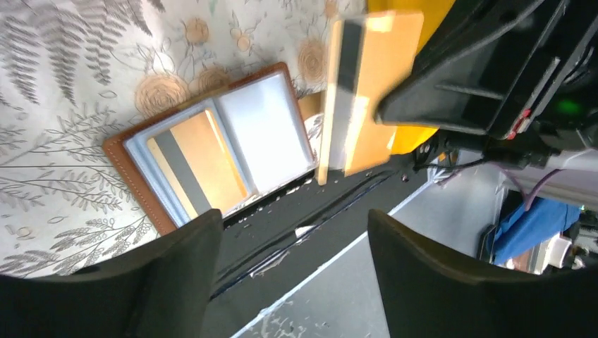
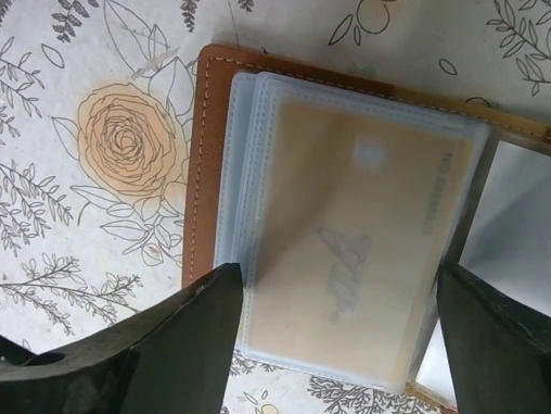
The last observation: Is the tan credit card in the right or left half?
right
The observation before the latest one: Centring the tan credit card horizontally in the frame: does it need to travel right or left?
right
